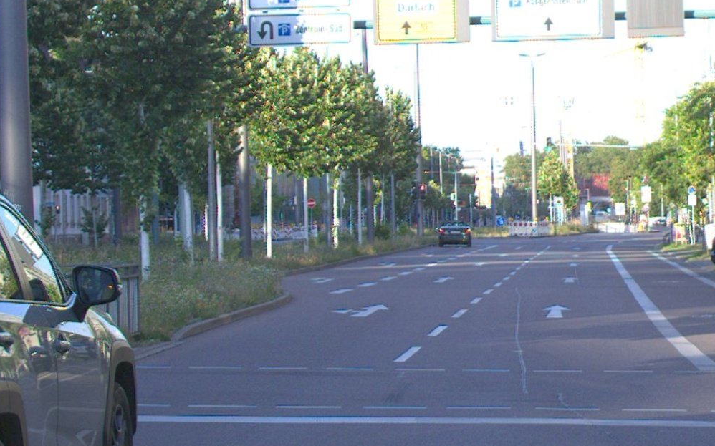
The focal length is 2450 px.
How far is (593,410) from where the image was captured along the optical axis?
19.5 m

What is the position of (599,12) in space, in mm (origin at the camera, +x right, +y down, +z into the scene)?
(5471, -4738, 55458)

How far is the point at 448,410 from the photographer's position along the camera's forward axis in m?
19.4

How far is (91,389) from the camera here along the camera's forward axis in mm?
10089

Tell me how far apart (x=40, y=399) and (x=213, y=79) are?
115ft

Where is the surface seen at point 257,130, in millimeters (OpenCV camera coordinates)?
(-2581, -2364, 63559)

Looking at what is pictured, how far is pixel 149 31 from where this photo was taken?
145 feet

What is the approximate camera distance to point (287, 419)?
18.4m

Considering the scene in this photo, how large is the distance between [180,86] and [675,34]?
16.1 metres

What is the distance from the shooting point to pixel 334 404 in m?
20.1

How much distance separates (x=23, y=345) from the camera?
886 cm

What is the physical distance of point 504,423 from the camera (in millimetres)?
18178

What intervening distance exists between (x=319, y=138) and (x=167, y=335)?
4372 centimetres

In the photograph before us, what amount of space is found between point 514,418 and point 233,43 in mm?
26494

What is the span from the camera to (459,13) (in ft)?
183

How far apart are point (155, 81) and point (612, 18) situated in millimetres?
15525

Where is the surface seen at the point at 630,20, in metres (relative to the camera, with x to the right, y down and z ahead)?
(6.18, -4.56, 55.40)
